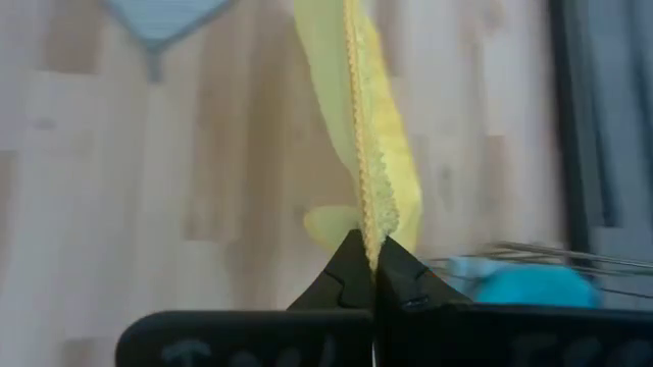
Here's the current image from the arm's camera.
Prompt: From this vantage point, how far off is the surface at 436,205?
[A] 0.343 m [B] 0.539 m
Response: A

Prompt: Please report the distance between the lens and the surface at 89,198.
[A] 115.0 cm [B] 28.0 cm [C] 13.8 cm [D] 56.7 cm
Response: B

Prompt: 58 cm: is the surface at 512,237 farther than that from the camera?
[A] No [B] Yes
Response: A

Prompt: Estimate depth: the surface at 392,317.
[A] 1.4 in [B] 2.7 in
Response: B

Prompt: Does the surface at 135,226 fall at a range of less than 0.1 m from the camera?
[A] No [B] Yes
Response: A

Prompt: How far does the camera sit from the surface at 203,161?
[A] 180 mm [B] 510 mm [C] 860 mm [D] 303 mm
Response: D

